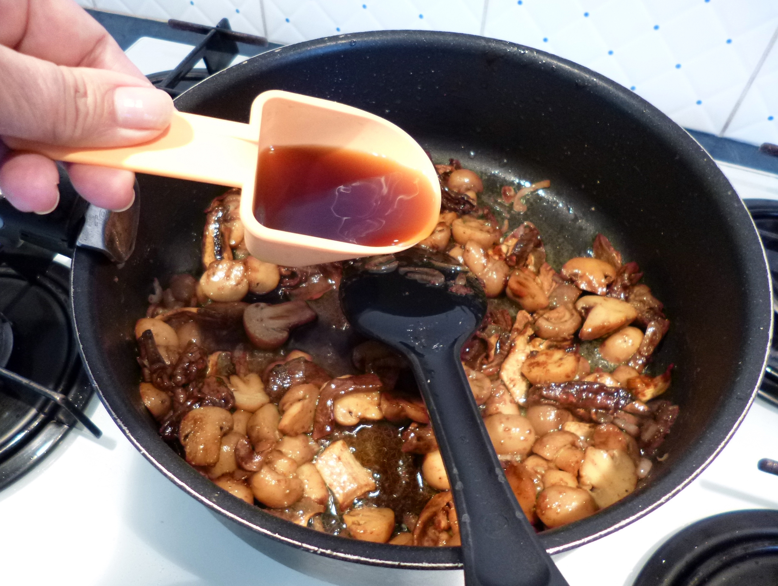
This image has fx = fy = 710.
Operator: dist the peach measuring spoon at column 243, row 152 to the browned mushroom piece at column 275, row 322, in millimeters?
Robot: 78 millimeters.
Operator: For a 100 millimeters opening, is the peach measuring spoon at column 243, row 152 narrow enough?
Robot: Yes.
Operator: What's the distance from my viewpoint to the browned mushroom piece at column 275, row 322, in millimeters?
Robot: 273 millimeters.
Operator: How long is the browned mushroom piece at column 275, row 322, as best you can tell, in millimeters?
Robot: 27 millimeters.
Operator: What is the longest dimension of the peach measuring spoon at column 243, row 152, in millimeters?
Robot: 124 millimeters.
